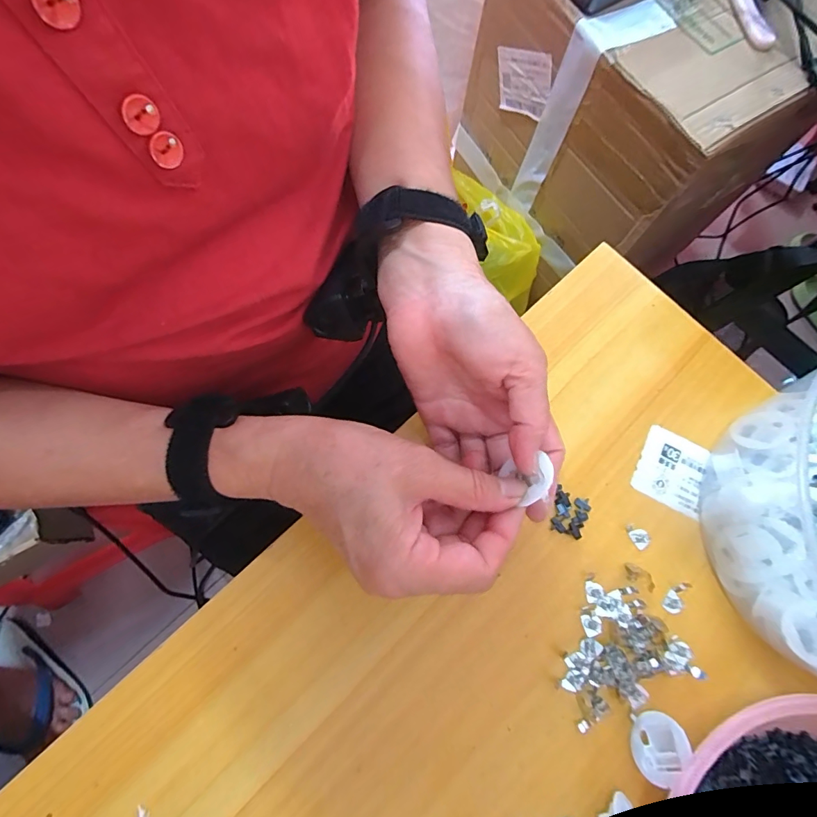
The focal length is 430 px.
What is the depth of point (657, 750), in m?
0.237
